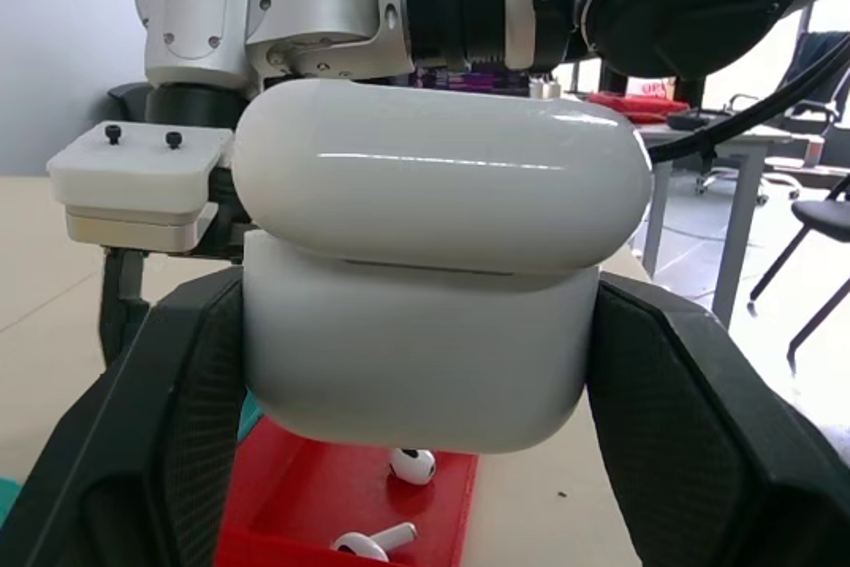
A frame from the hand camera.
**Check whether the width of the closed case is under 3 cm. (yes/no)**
no

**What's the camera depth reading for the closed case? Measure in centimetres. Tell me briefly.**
Measured from the camera, the closed case is 7.9 cm away.

